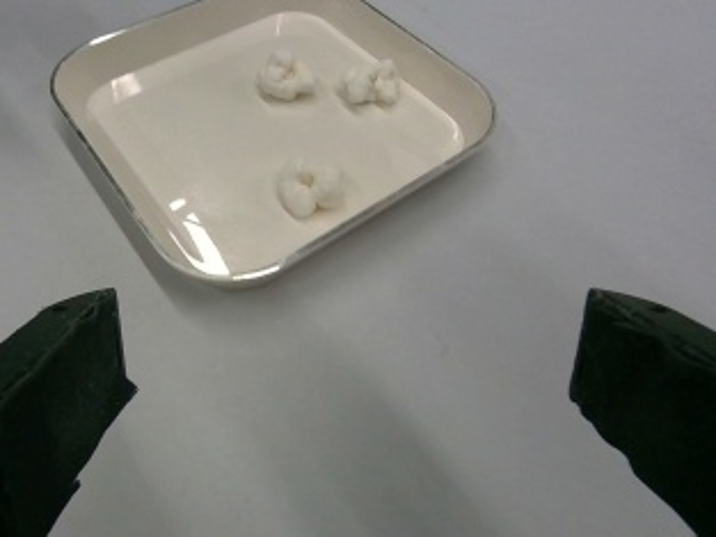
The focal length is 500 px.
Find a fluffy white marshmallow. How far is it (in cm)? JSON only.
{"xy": [287, 81], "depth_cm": 22.0}
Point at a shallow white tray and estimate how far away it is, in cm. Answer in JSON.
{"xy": [193, 142], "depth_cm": 21.4}
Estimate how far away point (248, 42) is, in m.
0.25
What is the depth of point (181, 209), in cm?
19.4
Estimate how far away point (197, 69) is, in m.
0.24
